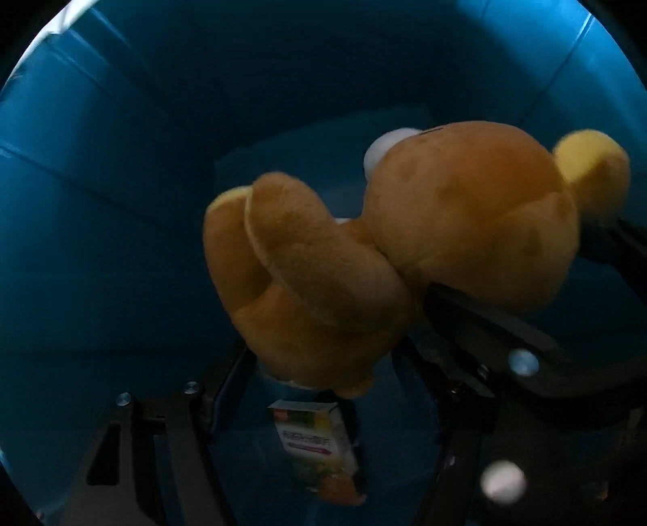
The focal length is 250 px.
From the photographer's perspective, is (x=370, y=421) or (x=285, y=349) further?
(x=370, y=421)

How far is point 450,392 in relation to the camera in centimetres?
7.1

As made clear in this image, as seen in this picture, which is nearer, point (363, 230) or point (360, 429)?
point (363, 230)

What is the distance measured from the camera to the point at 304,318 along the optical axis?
0.267 feet

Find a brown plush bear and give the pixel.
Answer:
[465,226]

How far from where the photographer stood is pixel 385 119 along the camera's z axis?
0.830 feet

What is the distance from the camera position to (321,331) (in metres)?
0.082

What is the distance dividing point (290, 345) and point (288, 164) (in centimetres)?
22.8

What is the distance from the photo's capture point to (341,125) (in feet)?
0.845

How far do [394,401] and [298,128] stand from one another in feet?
1.057

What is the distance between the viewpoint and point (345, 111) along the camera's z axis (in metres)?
0.252

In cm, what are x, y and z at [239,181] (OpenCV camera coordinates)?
(-9.4, -10.2, 26.0)

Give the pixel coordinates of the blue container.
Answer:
[121, 202]

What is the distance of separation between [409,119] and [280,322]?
0.291m

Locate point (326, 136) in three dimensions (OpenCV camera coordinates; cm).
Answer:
(0.5, -15.4, 25.7)

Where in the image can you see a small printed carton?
(316,449)

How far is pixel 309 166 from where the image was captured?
25.5 cm

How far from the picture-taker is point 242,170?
261 millimetres

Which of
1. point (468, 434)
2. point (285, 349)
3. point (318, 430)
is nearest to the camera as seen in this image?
point (468, 434)
